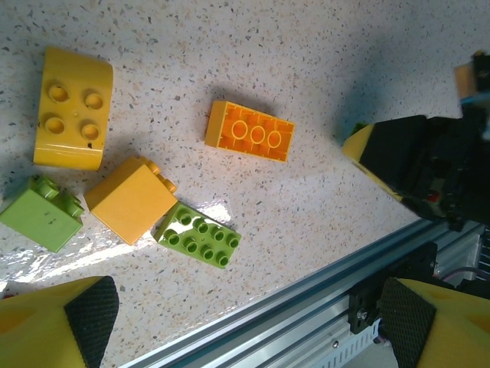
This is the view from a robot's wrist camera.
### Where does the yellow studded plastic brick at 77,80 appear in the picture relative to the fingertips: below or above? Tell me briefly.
The yellow studded plastic brick at 77,80 appears above the fingertips in the picture.

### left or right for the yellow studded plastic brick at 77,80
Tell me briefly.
Should be left.

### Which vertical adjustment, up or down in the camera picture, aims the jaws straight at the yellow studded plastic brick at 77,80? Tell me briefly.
Shift up, then it points at the yellow studded plastic brick at 77,80.

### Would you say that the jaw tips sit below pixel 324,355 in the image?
No.

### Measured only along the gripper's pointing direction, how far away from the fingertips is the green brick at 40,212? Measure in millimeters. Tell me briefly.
Something like 52 mm.

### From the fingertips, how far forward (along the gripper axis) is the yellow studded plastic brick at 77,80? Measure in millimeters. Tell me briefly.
Roughly 88 mm.

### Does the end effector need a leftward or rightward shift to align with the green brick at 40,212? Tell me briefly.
Left, judging by the image.

